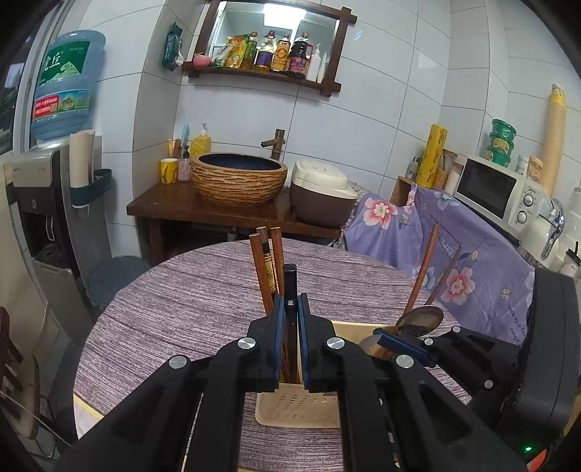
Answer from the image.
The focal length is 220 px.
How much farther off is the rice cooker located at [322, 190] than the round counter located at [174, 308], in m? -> 0.34 metres
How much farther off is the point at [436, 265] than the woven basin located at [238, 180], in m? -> 0.14 metres
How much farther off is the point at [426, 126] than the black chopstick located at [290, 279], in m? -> 0.91 metres
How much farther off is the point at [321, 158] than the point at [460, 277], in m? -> 0.44 metres
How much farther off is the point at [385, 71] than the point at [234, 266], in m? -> 0.38 metres
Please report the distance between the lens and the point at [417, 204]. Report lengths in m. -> 1.00 metres
